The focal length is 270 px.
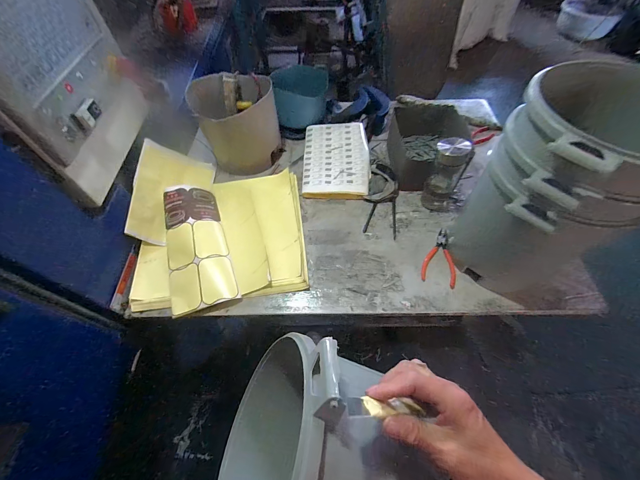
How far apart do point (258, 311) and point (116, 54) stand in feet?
2.115

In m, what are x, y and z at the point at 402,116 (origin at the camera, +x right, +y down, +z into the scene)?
(0.271, -0.406, 0.902)

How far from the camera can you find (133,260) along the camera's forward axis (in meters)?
0.637

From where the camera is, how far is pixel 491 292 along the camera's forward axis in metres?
0.603

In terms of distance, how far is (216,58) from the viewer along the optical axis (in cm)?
153.9

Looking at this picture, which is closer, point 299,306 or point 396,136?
point 299,306

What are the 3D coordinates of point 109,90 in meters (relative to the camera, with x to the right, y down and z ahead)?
(-0.441, -0.313, 0.573)

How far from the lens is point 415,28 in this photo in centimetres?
153.2

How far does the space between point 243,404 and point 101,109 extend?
1.979 feet

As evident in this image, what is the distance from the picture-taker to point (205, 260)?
625mm

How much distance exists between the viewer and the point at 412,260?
64.7 cm

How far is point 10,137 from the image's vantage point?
41.2cm

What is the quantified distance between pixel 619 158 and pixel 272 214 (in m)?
0.621

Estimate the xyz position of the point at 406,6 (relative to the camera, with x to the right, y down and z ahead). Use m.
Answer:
(0.471, -1.269, 1.488)

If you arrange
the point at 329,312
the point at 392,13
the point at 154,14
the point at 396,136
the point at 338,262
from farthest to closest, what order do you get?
the point at 392,13 → the point at 154,14 → the point at 396,136 → the point at 338,262 → the point at 329,312

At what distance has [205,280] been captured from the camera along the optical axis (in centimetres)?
60.5

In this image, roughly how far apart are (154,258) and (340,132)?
63.4 centimetres

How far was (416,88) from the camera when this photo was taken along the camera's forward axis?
1.703m

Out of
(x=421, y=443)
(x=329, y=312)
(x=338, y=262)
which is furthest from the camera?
(x=338, y=262)

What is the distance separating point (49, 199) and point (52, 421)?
1.215ft

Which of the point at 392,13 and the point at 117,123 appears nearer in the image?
the point at 117,123

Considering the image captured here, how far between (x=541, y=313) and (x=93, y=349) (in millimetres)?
894

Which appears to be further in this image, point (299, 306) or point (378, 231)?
point (378, 231)
